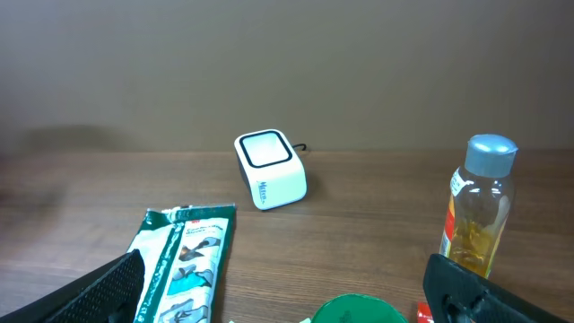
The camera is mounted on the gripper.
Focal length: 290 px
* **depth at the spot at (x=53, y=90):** 28 inches
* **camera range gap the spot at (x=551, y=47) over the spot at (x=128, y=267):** 15 inches
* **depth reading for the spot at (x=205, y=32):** 23 inches
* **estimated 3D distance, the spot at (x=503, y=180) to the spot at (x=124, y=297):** 10 inches
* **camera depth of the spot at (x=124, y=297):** 3 inches
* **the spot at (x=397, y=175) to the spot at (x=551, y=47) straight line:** 13 inches
